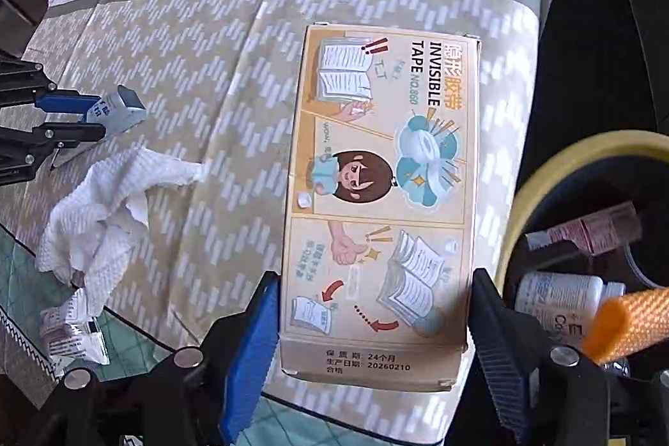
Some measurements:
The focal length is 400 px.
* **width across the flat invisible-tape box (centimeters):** 5.8
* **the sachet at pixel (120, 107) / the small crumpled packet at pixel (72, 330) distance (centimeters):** 16.8
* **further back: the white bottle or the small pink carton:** small pink carton
